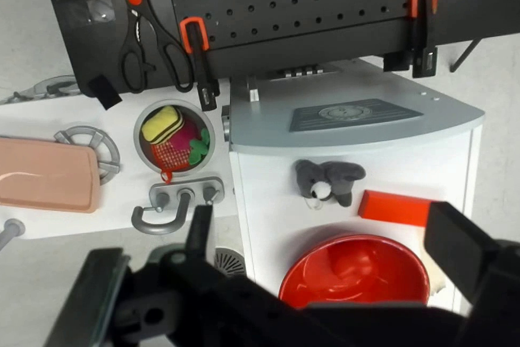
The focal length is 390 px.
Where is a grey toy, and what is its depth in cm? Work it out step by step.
Location: (326, 180)
Edges: (297, 179), (353, 185)
Size in pixels = √((353 - 297)² + (185 - 179)²) = 56 px
True size ≈ 5.5 cm
Distance from the camera = focal length · true size / size in pixels = 390 · 5.5 / 56 = 38.3 cm
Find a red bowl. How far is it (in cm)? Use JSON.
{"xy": [359, 268], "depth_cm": 41.4}
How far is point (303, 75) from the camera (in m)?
0.666
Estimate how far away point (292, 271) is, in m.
0.395
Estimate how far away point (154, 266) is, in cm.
11.8
